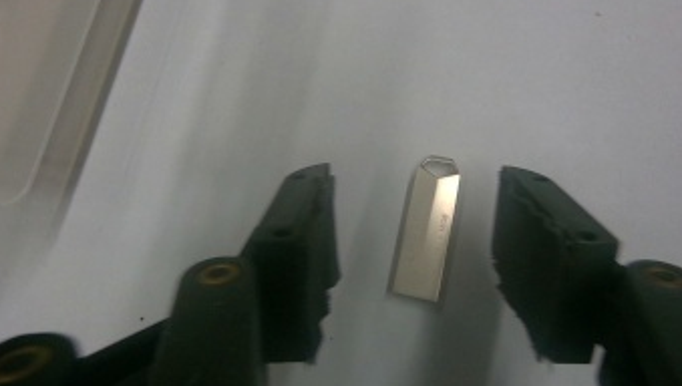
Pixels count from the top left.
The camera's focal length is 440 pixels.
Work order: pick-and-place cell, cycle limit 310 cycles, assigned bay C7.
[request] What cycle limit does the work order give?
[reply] 310 cycles
[request] What's the straight distance from the USB stick near (427, 228) over to the spot at pixel (461, 109) (centimetres)? Leave out the unit.
[reply] 3.6
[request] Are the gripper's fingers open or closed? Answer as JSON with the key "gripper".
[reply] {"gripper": "open"}
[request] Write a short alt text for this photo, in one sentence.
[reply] Black gripper fingers on either side of a silver USB stick on a white surface.
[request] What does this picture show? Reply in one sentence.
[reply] A small, shiny metal USB stick lies on a white surface between two black gripper fingers, with part of a clear plastic container at the upper left.
